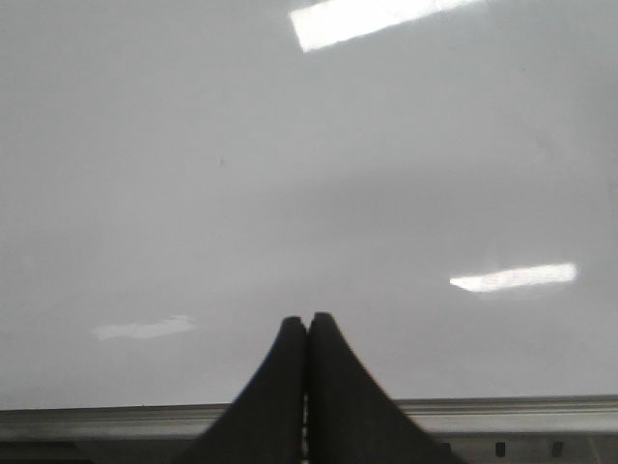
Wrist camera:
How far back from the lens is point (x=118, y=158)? ~31.8 centimeters
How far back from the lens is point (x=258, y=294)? ~29.0 centimeters
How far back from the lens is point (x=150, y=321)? ~30.5 centimeters
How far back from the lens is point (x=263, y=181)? ~29.1 centimeters
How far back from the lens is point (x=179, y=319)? ~30.0 centimeters
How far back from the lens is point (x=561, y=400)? ~26.0 centimeters
